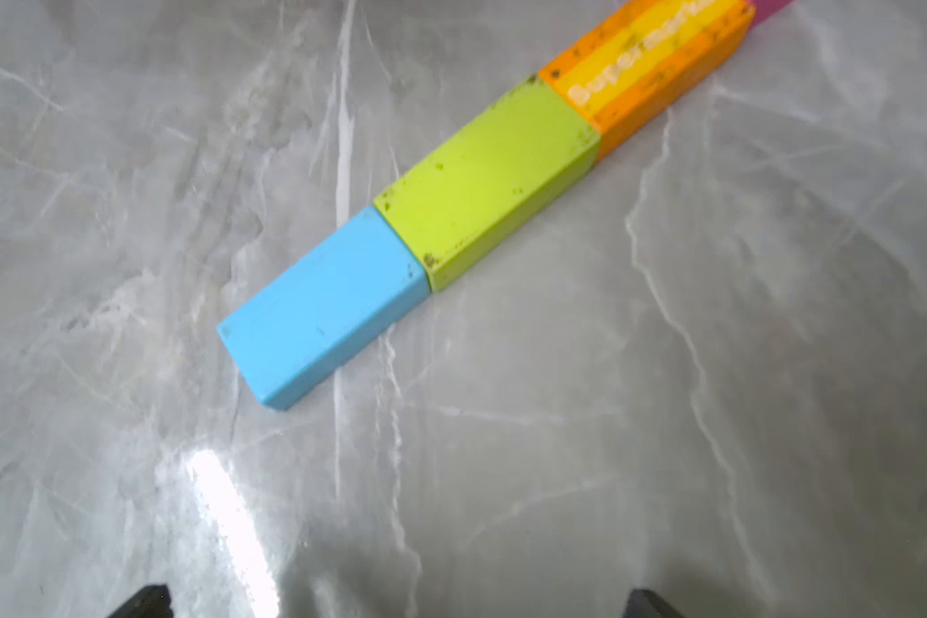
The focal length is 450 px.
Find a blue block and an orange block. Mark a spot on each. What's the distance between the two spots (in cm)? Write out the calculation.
Blue block: at (358, 282), depth: about 12.9 cm
Orange block: at (650, 52), depth: about 13.1 cm
Gap across the image: about 10.5 cm
Depth gap = 13.1 - 12.9 = 0.2 cm
Distance = sqrt(gap across the image^2 + depth gap^2) = sqrt(10.5^2 + 0.2^2) = 10.5 cm
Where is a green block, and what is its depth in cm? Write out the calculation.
Position in the image: (524, 150)
Edges: (407, 245), (573, 110)
Size in pixels = sqrt((573 - 407)^2 + (245 - 110)^2) = 214 px
Real size: about 6.0 cm
Distance from the camera = focal length * real size / size in pixels = 450 * 6.0 / 214 = 12.6 cm
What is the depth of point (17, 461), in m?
0.15
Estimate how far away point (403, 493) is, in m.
0.13
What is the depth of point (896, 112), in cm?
12.9
